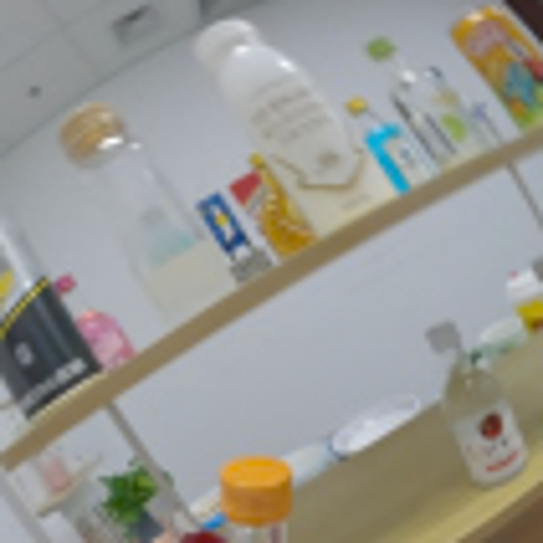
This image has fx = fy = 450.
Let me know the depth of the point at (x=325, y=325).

205.3 centimeters

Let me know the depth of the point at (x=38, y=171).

211.3 centimeters

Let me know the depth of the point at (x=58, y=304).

22.9 centimeters

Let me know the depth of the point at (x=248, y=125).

24.3 centimeters

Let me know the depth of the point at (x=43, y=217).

208.3 centimeters

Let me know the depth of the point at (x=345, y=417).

201.4 centimeters

